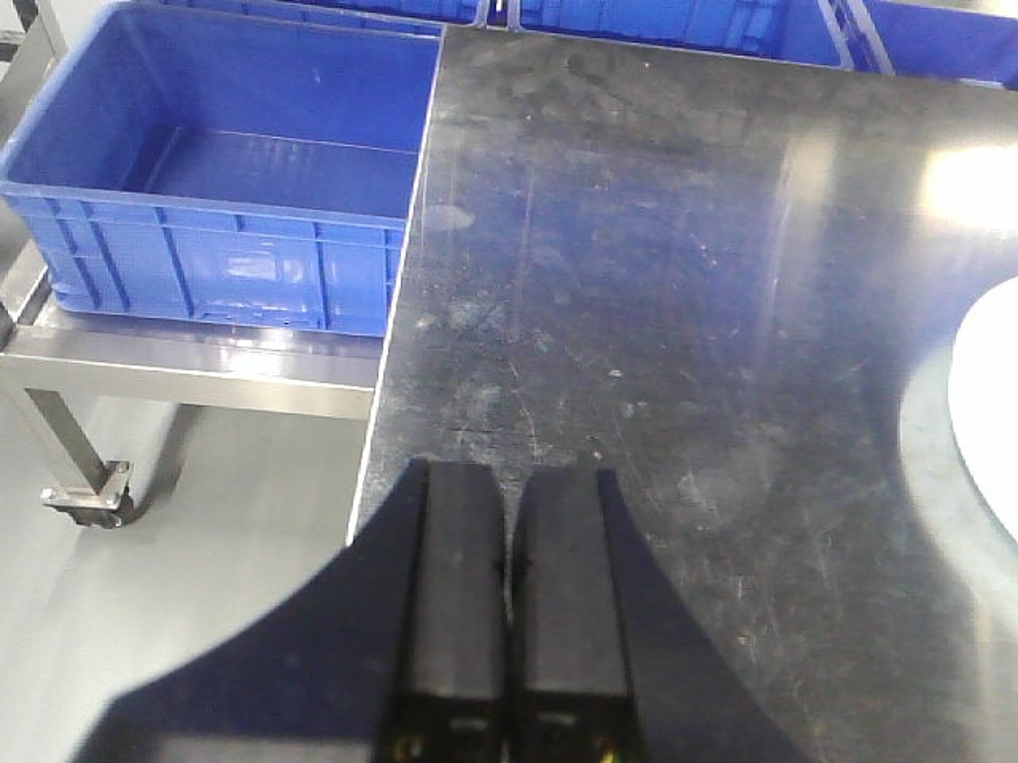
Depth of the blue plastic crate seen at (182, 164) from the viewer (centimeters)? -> 98.1cm.
